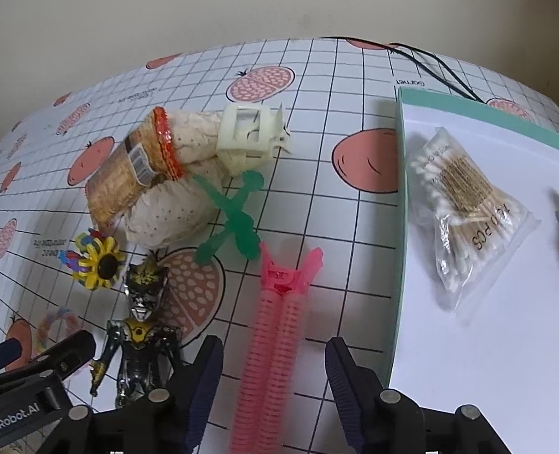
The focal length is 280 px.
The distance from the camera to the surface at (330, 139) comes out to 19.4 centimetres.
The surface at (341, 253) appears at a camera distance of 15.2 centimetres.
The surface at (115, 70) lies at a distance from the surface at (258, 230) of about 43.5 centimetres.
